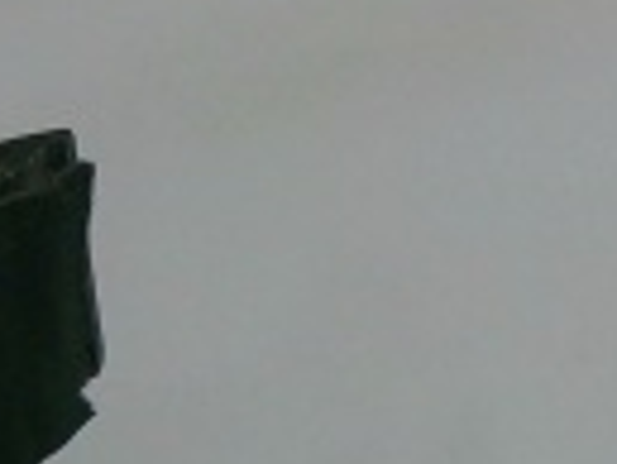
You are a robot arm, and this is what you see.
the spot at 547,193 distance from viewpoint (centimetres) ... 28
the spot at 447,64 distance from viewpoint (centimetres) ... 33
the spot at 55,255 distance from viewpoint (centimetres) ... 9
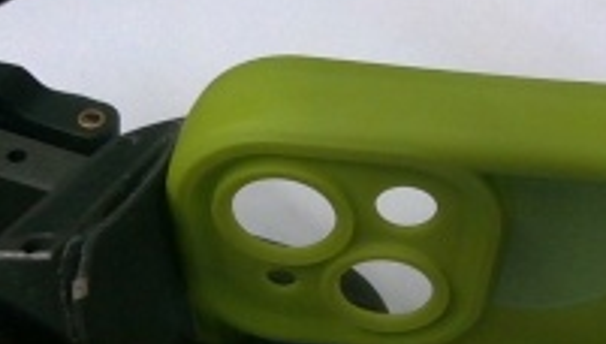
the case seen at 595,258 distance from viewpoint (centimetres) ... 8
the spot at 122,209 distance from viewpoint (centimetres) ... 7
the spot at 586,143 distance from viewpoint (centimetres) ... 7
